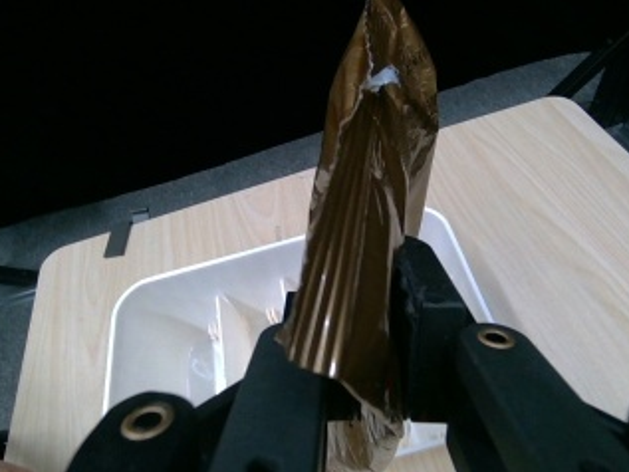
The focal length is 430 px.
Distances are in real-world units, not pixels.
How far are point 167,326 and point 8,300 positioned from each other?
131.2 cm

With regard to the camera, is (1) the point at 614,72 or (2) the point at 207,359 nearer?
(2) the point at 207,359

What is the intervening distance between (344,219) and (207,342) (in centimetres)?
32.5

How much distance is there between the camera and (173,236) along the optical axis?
0.46 m

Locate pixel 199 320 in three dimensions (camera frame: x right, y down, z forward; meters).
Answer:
(-0.094, 0.069, 0.354)

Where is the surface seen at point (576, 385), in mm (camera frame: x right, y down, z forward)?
(187, 107, 301)

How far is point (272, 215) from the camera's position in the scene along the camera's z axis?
44.9 centimetres

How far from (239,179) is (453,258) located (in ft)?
3.53

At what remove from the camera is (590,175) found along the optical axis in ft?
1.33

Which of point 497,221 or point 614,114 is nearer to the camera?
point 497,221

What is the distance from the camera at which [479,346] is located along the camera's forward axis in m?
0.07

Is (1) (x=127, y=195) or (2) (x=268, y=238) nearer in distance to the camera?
(2) (x=268, y=238)

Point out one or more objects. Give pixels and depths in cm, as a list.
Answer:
- pouch (366,227): 7.0 cm
- tray (153,326): 32.8 cm

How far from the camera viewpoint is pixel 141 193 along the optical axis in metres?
1.35

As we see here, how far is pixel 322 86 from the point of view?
1117 millimetres

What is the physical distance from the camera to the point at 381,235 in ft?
0.23

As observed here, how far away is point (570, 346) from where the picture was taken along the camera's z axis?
317mm

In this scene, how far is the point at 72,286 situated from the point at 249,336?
21.4cm
